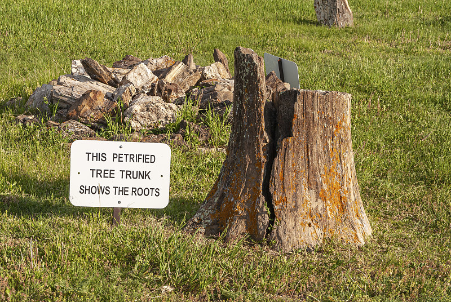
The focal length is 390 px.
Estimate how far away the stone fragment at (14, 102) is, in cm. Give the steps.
Edge pixels: (4, 104), (22, 101)
Real size ≈ 29.7 cm
Size in the image = √((22 − 4)² + (104 − 101)²) = 18 px
Distance = focal length × real size / size in the image = 390 × 29.7 / 18 = 643.5 cm
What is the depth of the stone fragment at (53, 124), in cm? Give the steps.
Edge pixels: (45, 123), (60, 124)
Real size ≈ 20.6 cm
Size in the image = √((60 − 45)² + (124 − 123)²) = 15 px
Distance = focal length × real size / size in the image = 390 × 20.6 / 15 = 535.6 cm
